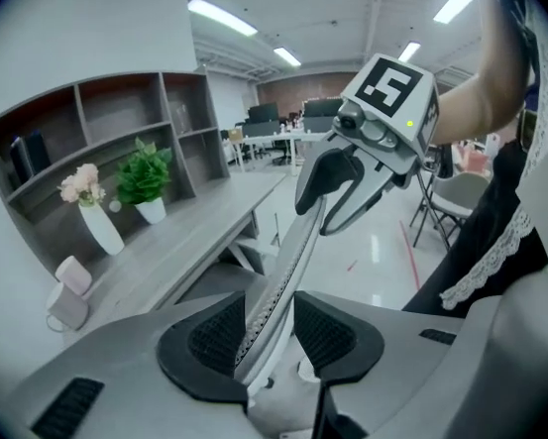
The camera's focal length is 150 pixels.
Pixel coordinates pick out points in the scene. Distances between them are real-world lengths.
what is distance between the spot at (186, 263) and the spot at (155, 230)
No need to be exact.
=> roughly 25 centimeters
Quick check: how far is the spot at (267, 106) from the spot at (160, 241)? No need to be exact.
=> roughly 281 centimeters
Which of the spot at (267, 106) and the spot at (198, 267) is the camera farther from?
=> the spot at (267, 106)
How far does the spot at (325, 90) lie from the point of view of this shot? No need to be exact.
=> roughly 362 centimeters
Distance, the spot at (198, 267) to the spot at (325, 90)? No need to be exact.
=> roughly 551 centimeters
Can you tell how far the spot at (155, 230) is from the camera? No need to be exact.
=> roughly 44 centimeters
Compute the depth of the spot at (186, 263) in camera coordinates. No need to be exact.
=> roughly 31 centimeters
